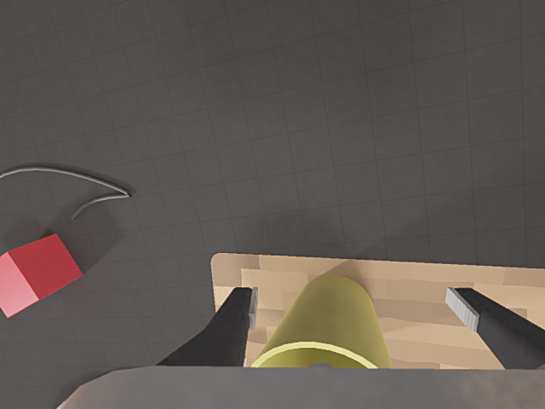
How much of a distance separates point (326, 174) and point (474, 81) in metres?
0.10

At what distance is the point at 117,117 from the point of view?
0.26 m

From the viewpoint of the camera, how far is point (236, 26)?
0.22m

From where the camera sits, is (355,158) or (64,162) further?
(64,162)

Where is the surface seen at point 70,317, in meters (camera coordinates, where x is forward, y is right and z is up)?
(0.334, -0.206, -0.115)

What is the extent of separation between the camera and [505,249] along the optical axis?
0.22m

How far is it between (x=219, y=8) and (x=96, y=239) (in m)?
0.22

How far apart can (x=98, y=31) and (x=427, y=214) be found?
27.7 cm

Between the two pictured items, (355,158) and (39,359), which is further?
(39,359)

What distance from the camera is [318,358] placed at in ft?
0.80

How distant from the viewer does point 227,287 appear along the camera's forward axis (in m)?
0.28

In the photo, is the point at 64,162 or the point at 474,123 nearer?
the point at 474,123

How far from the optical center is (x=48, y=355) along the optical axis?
0.36m

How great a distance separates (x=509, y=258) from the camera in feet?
0.71

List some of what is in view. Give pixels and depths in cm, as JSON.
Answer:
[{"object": "cup", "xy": [329, 326], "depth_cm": 17.0}, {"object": "block", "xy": [34, 273], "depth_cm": 27.8}]

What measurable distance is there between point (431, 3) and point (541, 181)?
4.99 inches

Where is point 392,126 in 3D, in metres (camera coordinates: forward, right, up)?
(0.215, 0.078, 0.051)

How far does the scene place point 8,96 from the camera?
28.6 centimetres
